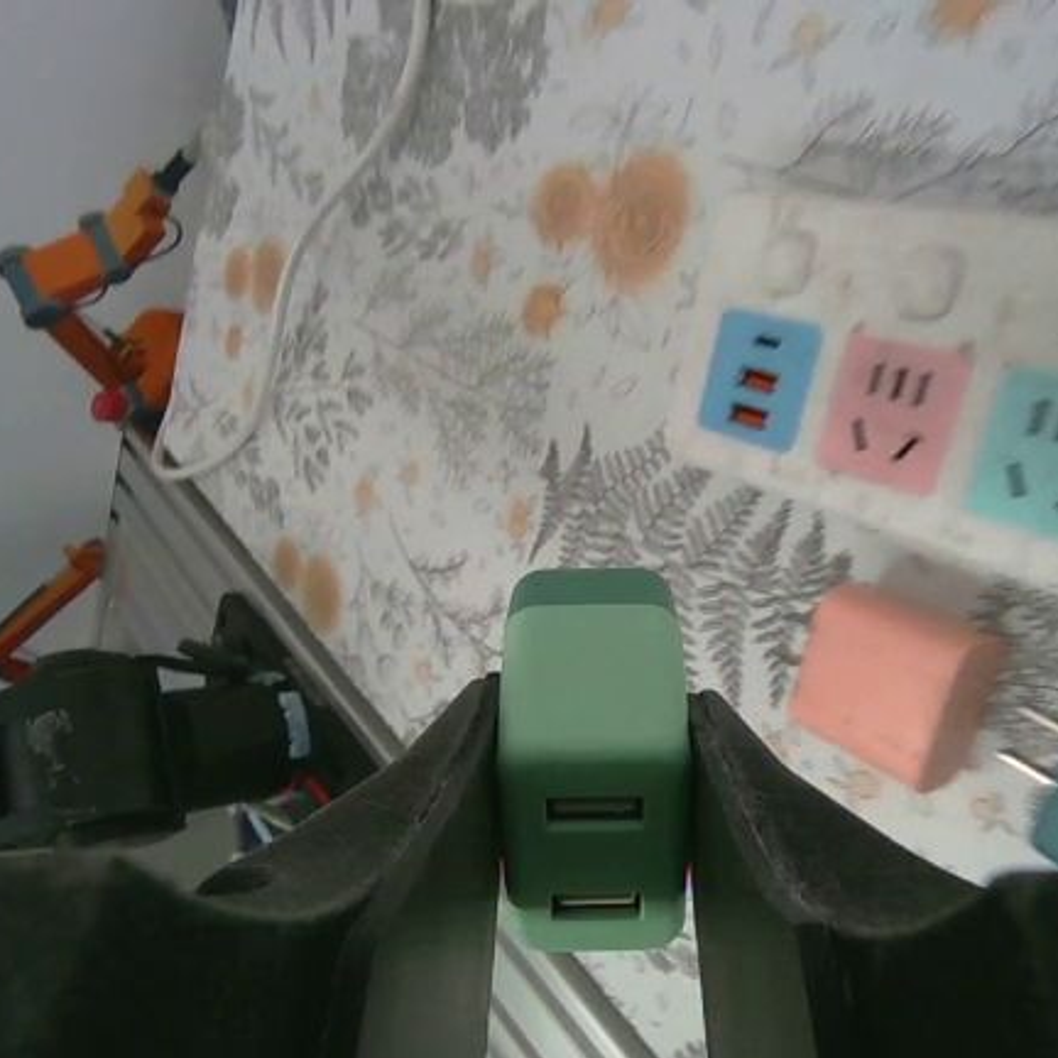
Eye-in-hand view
### False or true: from the camera, it is false that the green plug is right of the white power strip? Return JSON.
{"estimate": "true"}

### To decrease the gap between the white power strip and the green plug by moving only the white power strip, do I sweep it right or left in the image? Return JSON.
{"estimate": "left"}

### Flicking between left and right images of a stereo camera here, which would appear to jump less: the green plug or the white power strip? Return JSON.
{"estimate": "the white power strip"}

### Considering only the white power strip and the green plug, is the white power strip in the background or the foreground? Return JSON.
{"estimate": "the background"}

### Reading the image line by line, starting at the top like a page of text, which of the white power strip or the green plug comes later? Return JSON.
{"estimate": "the green plug"}

